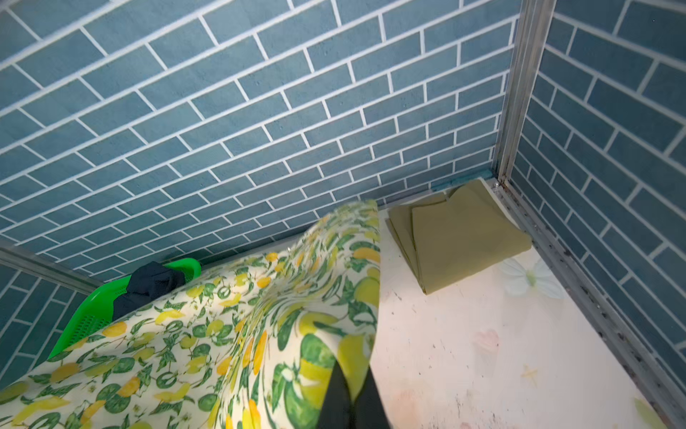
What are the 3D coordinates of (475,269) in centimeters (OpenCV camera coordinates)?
(25.5, 8.7, 47.0)

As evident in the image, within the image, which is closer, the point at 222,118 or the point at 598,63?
the point at 598,63

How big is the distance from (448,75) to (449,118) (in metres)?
0.087

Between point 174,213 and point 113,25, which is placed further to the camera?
point 174,213

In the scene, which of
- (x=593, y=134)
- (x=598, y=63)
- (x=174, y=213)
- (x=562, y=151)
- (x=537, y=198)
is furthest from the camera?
(x=174, y=213)

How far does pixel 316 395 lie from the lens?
0.081 metres

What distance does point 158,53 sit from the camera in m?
0.372

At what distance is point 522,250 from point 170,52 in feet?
2.262

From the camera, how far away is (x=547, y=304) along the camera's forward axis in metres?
0.425

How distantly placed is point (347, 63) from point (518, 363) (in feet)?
1.776

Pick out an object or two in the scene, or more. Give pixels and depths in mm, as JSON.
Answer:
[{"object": "plain olive-khaki skirt", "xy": [463, 237], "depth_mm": 511}]

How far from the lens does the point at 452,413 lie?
37.7 centimetres

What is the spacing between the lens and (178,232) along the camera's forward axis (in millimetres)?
637

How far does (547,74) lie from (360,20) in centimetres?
33.5

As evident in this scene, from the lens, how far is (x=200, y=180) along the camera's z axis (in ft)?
1.750

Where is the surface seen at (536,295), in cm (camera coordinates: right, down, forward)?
(34.8, 12.6, 43.8)

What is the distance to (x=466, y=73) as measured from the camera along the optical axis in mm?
454

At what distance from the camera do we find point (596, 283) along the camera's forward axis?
43.7 cm
